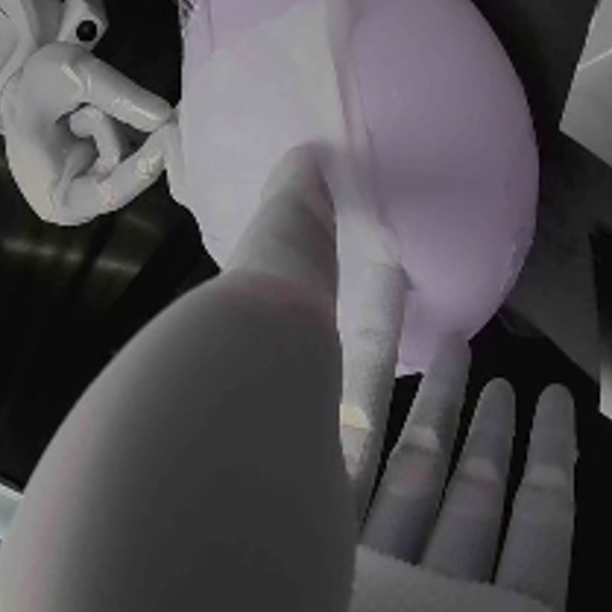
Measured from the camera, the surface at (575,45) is 0.12 m away.
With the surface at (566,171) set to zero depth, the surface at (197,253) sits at 1.17 m.
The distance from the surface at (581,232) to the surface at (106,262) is 1.36 m.
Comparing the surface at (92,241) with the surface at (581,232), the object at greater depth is the surface at (92,241).
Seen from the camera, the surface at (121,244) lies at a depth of 1.27 m.
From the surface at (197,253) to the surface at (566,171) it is 1.28 m.
